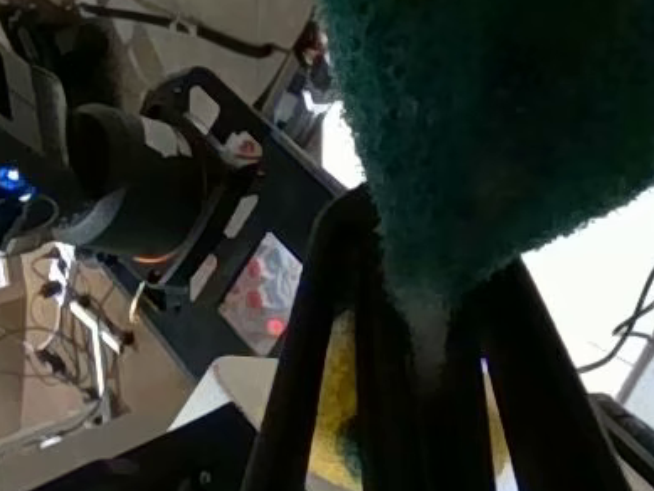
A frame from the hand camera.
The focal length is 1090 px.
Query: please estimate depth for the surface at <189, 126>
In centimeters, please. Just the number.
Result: 66.4
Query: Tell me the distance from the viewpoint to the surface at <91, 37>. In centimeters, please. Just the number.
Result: 239.9
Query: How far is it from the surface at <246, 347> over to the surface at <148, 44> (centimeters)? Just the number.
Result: 177.3
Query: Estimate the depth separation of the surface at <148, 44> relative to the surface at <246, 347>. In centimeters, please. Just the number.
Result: 167.1
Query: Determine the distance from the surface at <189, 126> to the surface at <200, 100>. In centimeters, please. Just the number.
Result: 5.2
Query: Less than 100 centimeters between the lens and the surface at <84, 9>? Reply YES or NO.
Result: NO
